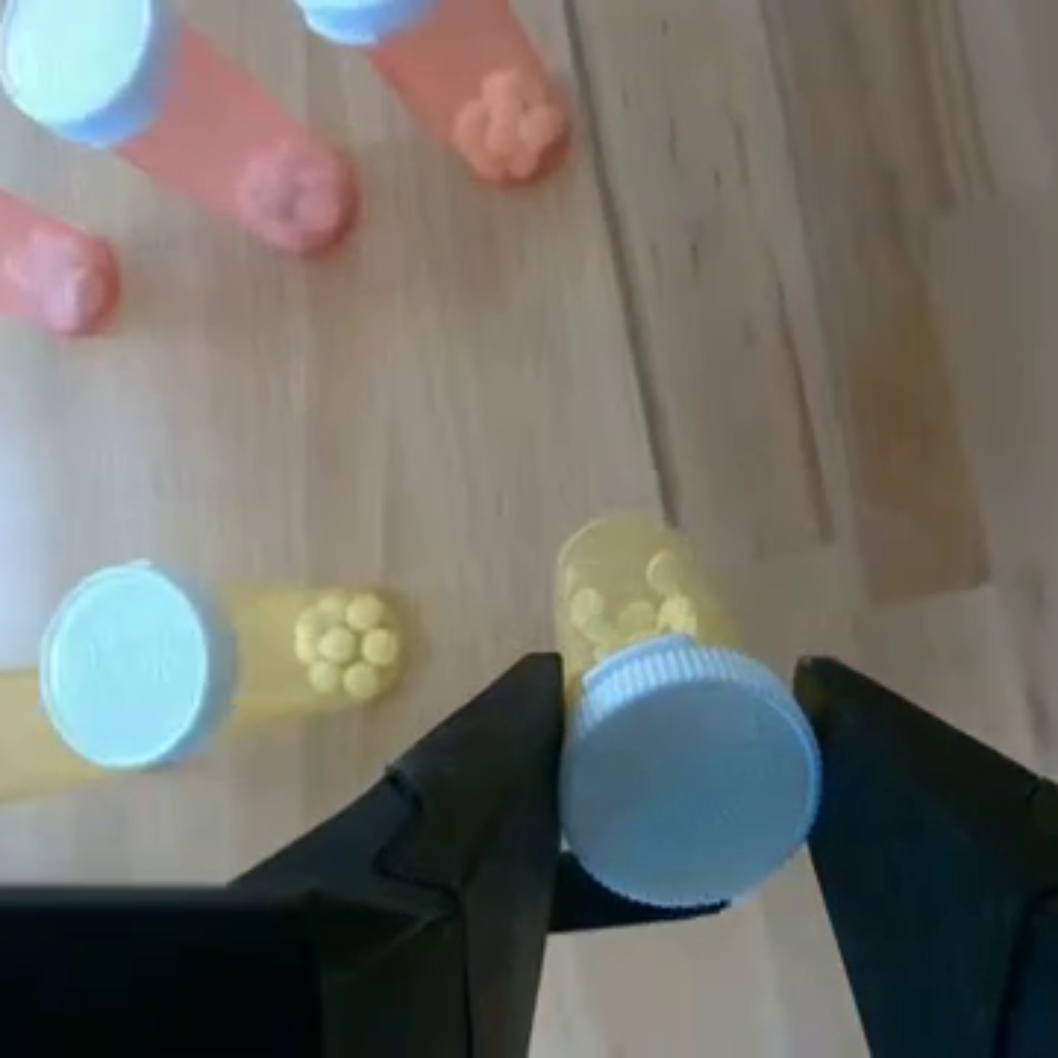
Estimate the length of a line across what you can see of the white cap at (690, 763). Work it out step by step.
Actual size ≈ 2.6 cm
Opposite edges: (690, 642), (690, 903)
Size in pixels = 903 - 642 = 261 px
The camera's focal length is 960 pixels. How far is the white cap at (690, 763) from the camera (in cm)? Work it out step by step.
Depth = focal length * actual size / size in pixels = 960 * 2.6 / 261 = 9.6 cm
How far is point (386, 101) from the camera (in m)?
0.188
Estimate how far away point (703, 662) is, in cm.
8.9
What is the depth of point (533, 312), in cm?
17.7
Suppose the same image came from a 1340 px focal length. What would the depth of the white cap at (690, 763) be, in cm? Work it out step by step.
Depth = focal length * actual size / size in pixels = 1340 * 2.6 / 261 = 13.3 cm
